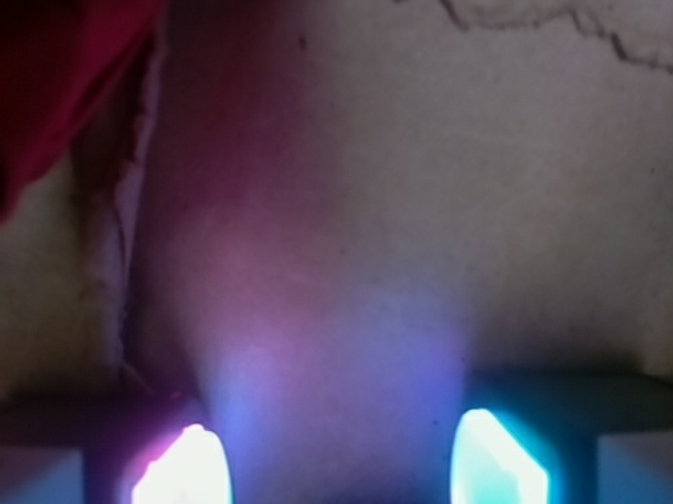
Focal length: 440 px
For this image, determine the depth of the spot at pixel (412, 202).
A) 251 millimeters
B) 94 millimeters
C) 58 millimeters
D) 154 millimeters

C)

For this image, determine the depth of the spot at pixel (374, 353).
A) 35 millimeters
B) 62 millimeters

B)

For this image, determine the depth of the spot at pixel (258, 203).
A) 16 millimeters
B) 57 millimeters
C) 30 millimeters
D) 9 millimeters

B)

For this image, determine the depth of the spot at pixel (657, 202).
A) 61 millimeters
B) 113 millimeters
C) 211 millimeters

A)

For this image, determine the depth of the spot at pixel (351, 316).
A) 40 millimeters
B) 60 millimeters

B)

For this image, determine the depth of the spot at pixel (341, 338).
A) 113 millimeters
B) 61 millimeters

B)

